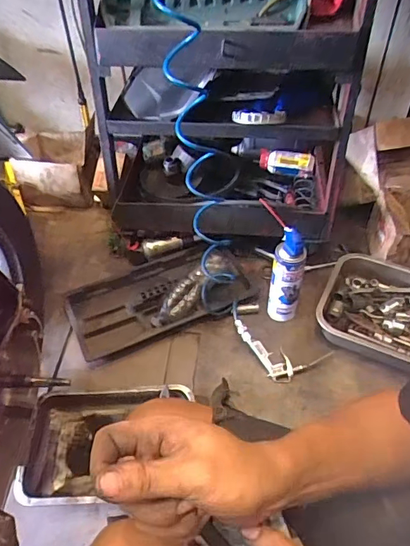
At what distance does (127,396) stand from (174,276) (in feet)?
1.264

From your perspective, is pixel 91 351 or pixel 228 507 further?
pixel 91 351

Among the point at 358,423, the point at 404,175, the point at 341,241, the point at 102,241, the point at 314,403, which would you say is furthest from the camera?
the point at 341,241

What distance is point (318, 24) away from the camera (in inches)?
33.47

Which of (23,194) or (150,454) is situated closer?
(150,454)

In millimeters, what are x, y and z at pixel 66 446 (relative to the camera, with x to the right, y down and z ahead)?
(-275, 345, 897)

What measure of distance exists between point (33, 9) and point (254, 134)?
3.155 feet

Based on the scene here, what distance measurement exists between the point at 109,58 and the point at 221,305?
59.1 cm

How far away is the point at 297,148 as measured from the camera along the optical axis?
1276 mm

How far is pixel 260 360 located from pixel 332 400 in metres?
0.170

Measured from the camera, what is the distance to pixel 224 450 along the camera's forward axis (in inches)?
11.41

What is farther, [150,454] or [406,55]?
[406,55]

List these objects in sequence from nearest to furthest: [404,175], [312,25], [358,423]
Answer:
[358,423]
[312,25]
[404,175]

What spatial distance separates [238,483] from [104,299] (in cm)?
88.8

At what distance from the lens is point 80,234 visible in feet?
4.607

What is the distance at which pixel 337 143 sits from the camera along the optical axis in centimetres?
97.2

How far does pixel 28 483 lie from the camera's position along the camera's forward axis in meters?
0.823

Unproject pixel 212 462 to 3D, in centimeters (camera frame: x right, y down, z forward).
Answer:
(0.4, 11.7, 27.9)

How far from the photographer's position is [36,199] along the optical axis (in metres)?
1.432

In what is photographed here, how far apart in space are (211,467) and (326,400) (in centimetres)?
73.6

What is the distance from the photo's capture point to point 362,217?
1.432 m

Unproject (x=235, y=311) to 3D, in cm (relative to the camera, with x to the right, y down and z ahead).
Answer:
(7.2, 9.2, 108.8)

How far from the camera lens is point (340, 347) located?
40.27 inches
